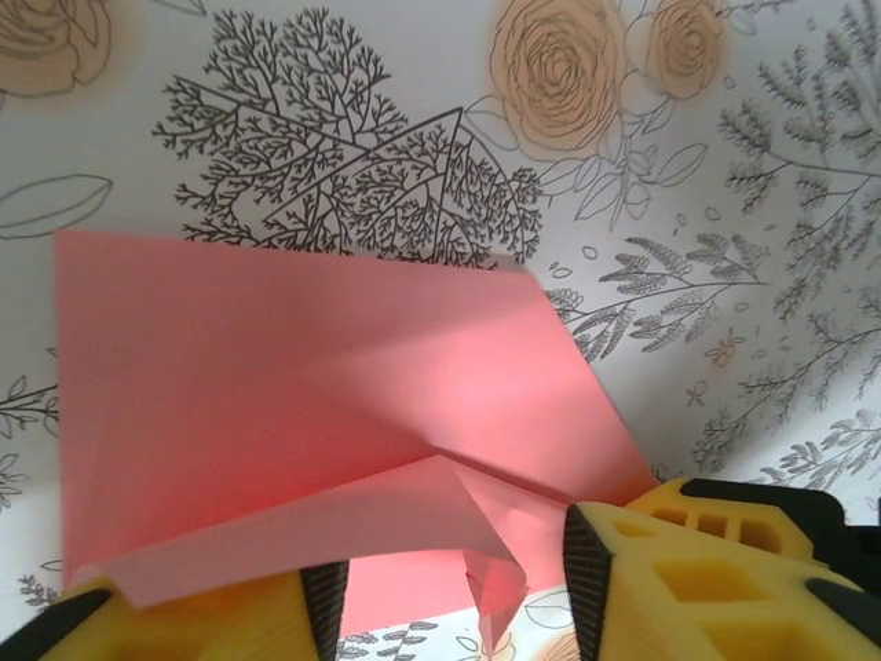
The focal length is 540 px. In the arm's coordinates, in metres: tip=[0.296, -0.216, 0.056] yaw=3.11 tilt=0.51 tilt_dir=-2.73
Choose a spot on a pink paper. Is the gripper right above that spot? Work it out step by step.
Pink paper: pixel (240, 382)
Going straight down, the gripper lands at: (378, 440)
Offset right in the image ≈ -0.030 m
Offset up in the image ≈ 0.020 m
Image right, in the arm's axes = (cos(yaw), sin(yaw)) = (cos(3.11), sin(3.11)) = (-1.000, 0.032)
Image up, in the arm's axes = (-sin(yaw), cos(yaw)) = (-0.032, -1.000)
Move = offset right * image right + offset up * image up = -0.030 * (-1.000, 0.032) + 0.020 * (-0.032, -1.000) = (0.029, -0.021) m
New position = tip + move = (0.296, -0.216) + (0.029, -0.021) = (0.325, -0.237) m
Length of the move = sqrt(0.029^2 + (-0.021)^2) = 0.036 m
Lined up (within 0.02 m)? 0.036 >= 0.02, so no
